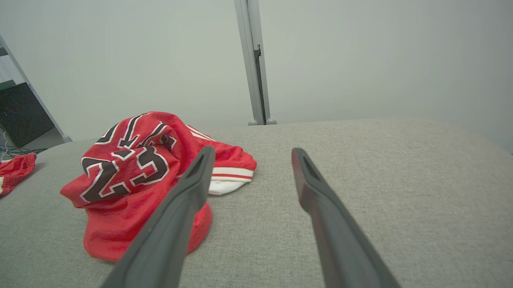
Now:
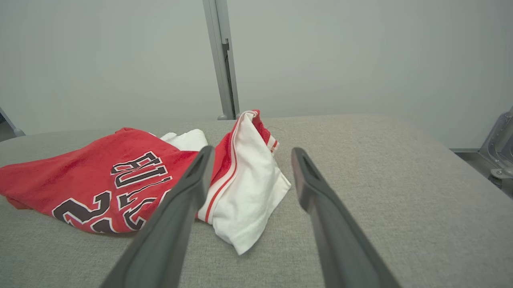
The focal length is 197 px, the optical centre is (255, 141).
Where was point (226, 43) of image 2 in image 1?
[257, 49]
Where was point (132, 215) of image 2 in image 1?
hidden
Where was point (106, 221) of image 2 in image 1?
hidden
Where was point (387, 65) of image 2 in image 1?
[429, 65]
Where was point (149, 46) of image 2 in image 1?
[185, 56]
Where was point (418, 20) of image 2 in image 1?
[463, 16]
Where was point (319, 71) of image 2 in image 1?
[354, 74]
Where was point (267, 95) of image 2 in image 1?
[298, 99]
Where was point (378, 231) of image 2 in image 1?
[444, 245]
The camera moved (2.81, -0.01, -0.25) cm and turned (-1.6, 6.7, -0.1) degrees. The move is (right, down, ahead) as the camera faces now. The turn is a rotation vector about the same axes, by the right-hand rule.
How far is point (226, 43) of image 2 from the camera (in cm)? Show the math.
In image 1: (257, 49)
Lens distortion: small
Corrected for the turn = (257, 49) rotated by (1.6, -6.7, 0.1) degrees = (234, 42)
Shift in x = 234 - 226 = 8 px, too small to triangulate
Depth ≈ 61.7 cm
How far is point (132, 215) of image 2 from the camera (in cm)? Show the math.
In image 1: hidden, so can't triangulate
Depth ≈ 19.1 cm
